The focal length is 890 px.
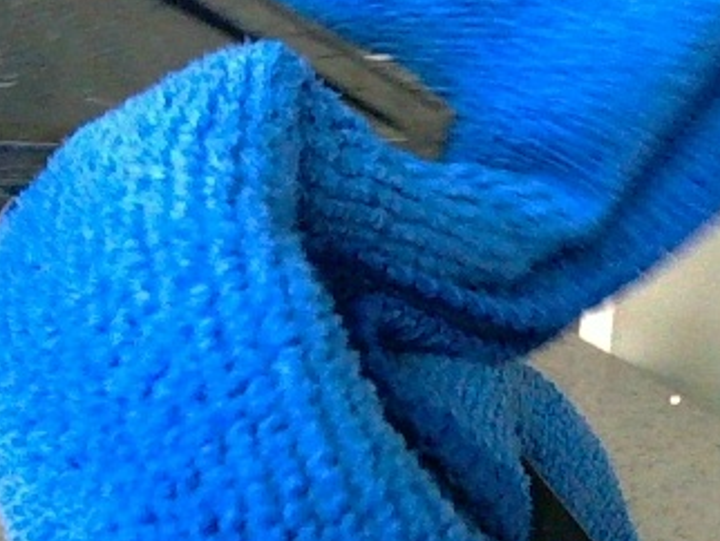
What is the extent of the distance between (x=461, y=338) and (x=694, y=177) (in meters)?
0.025

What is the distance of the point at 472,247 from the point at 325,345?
1.6 cm

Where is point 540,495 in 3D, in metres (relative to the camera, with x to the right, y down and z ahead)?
(0.017, 0.021, 0.083)

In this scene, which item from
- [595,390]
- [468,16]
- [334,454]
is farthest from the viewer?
[595,390]

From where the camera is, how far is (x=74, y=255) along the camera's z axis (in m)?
0.065

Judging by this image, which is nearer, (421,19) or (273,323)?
(273,323)

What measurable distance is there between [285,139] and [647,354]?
618 mm

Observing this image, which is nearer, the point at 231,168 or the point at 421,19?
the point at 231,168

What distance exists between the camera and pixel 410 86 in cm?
7.9

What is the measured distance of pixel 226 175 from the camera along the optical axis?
63mm

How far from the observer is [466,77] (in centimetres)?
8.2

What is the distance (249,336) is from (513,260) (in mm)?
24

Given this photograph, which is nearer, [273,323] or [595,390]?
[273,323]

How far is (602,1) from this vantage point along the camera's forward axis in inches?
3.12

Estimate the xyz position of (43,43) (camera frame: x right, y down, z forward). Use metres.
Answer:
(-0.032, -0.023, 0.089)

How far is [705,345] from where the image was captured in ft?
2.020

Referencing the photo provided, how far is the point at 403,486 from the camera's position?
0.062 meters

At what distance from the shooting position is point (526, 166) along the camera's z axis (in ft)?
0.256

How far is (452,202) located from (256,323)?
0.066 ft

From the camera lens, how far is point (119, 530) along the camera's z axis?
0.061 metres

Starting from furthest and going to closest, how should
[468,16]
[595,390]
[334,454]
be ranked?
[595,390], [468,16], [334,454]

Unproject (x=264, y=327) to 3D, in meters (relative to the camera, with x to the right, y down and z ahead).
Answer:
(-0.006, 0.004, 0.061)

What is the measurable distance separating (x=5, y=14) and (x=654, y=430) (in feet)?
1.846
